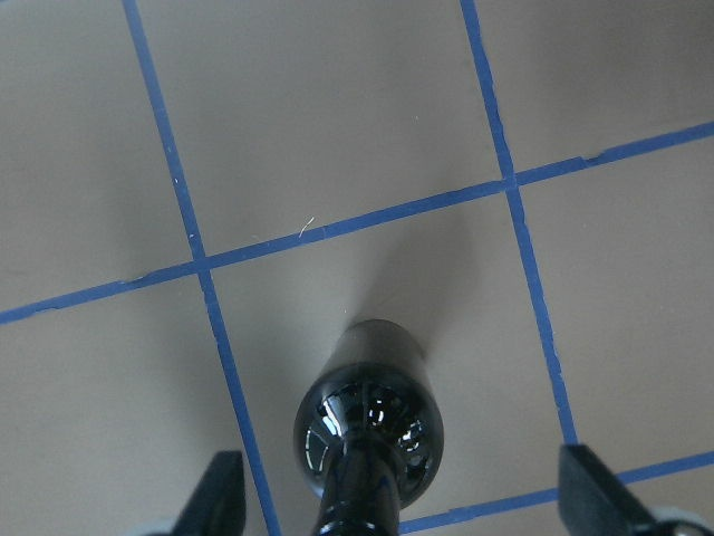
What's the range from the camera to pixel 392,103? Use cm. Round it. 38 centimetres.
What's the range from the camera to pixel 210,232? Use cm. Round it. 40 centimetres.
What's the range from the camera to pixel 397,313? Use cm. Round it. 39 centimetres.
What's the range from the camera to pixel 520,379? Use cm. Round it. 39 centimetres.
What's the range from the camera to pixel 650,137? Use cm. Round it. 37 centimetres.
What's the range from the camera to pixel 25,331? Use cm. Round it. 41 centimetres.
